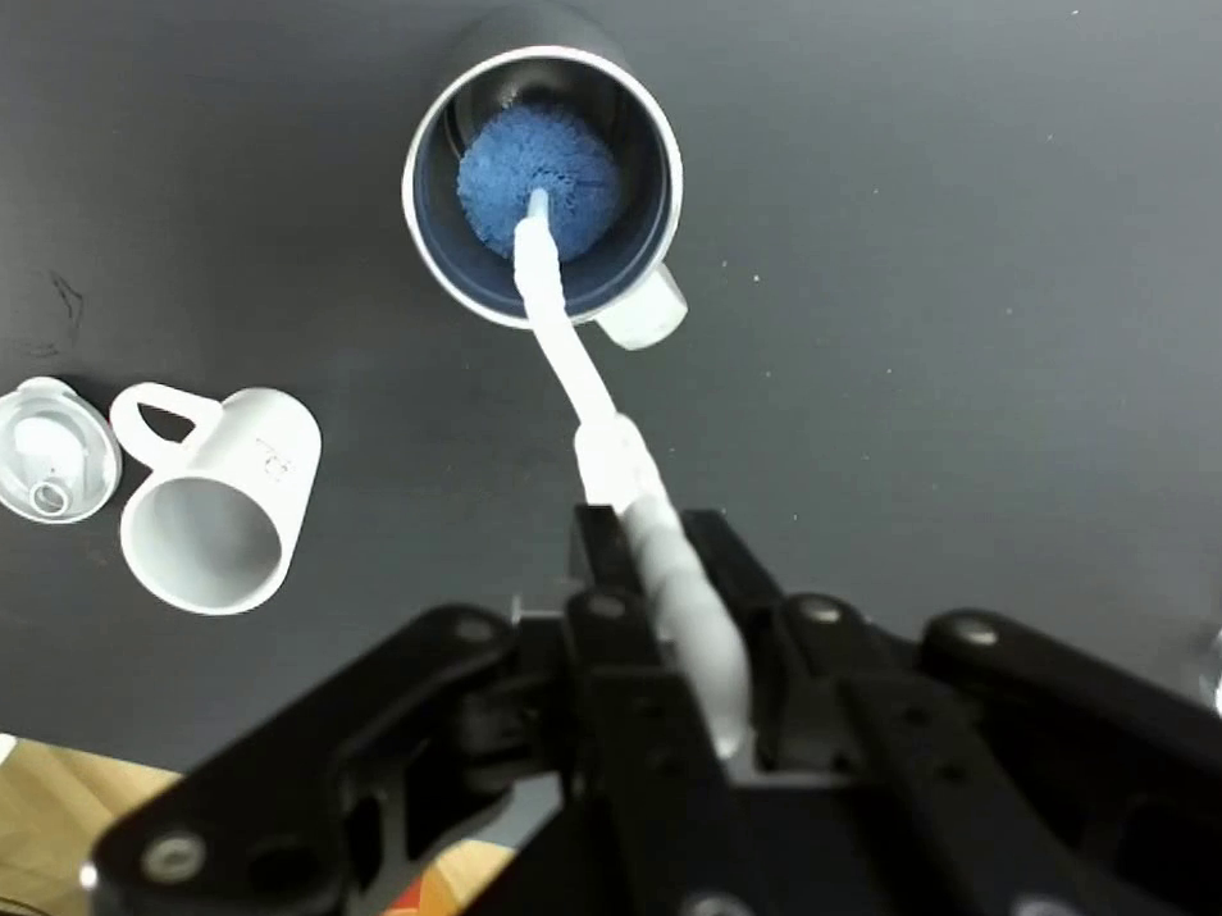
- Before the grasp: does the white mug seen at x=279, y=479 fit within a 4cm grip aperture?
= no
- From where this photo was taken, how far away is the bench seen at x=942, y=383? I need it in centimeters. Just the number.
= 55.1
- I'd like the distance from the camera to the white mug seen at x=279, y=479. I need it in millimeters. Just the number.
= 484
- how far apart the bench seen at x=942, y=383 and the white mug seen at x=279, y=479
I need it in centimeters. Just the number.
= 38.4
